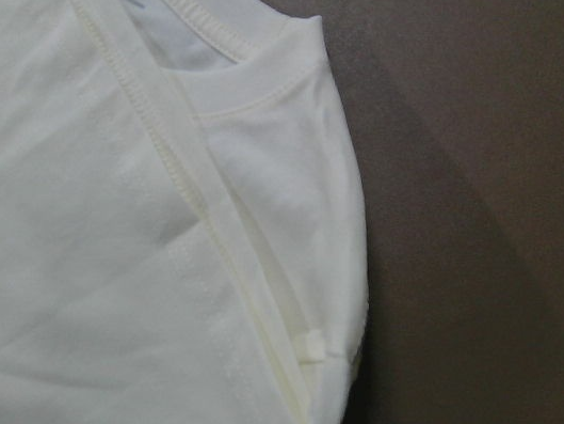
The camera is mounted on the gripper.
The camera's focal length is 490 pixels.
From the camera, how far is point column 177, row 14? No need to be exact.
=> Roughly 9 in
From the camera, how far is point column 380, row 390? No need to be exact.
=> Roughly 7 in
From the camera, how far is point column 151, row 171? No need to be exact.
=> Roughly 8 in
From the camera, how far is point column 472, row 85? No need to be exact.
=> Roughly 8 in
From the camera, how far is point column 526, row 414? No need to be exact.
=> Roughly 7 in
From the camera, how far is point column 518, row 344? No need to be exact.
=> Roughly 7 in
